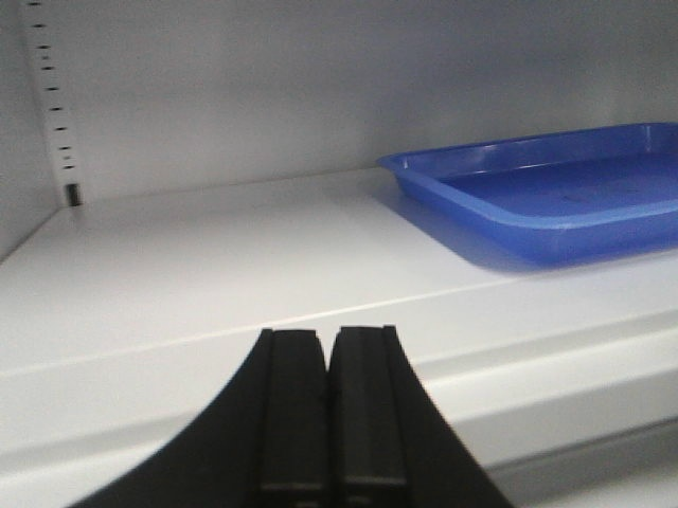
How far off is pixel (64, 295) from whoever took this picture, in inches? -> That's 12.2 inches.
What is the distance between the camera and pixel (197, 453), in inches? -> 2.9 inches from the camera.
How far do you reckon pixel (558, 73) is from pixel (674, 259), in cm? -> About 42.3 centimeters apart.
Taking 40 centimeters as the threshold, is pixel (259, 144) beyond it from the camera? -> Yes
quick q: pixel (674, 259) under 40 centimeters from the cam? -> Yes
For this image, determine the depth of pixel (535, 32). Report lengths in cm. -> 62.0 centimeters from the camera.
